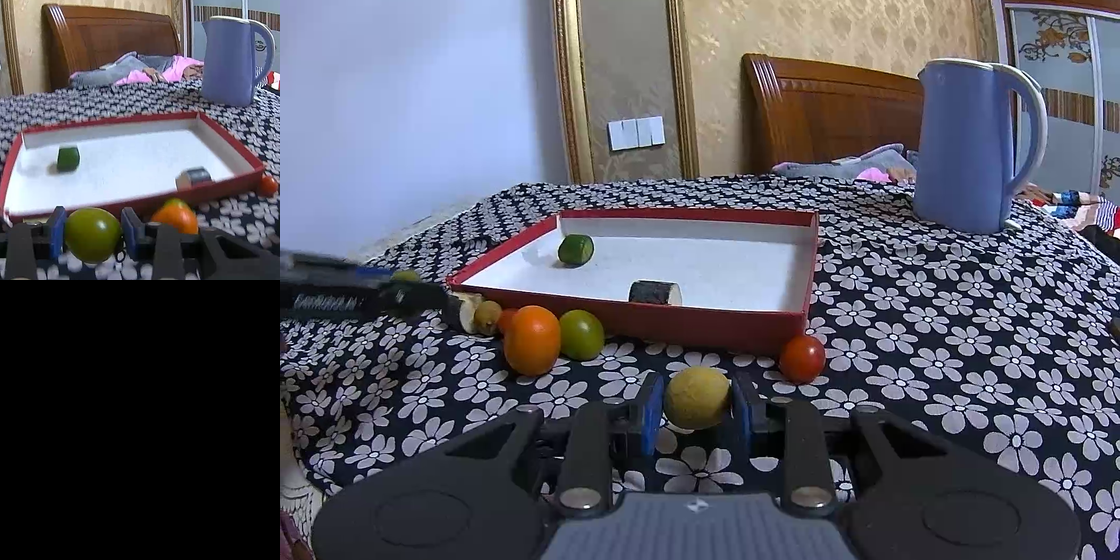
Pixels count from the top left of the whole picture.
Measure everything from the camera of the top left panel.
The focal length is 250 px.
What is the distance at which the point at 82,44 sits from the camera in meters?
1.34

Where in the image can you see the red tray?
[136, 202]

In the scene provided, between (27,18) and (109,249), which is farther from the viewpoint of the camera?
(27,18)

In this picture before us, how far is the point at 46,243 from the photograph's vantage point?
84 mm

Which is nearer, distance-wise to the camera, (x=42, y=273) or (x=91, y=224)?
(x=91, y=224)

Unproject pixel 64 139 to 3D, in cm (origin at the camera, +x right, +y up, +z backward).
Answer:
(-12.1, 0.1, -39.0)

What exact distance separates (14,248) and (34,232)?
0.69 inches

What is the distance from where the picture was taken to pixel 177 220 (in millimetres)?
201

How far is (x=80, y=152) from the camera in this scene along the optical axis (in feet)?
1.22

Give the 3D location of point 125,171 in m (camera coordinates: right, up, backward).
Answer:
(-0.019, -0.042, -0.337)

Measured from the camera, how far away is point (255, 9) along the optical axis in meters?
2.95

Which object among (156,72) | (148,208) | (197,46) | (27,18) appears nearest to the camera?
(148,208)

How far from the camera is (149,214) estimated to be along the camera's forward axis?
25.9 cm

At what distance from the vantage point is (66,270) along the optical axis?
0.18 m

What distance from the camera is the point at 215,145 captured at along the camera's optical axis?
40.1 cm

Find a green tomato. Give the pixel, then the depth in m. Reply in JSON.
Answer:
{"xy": [91, 234], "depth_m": 0.117}

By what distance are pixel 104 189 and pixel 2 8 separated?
1.04 meters

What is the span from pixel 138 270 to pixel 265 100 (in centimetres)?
66.3

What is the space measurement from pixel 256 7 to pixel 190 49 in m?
1.23
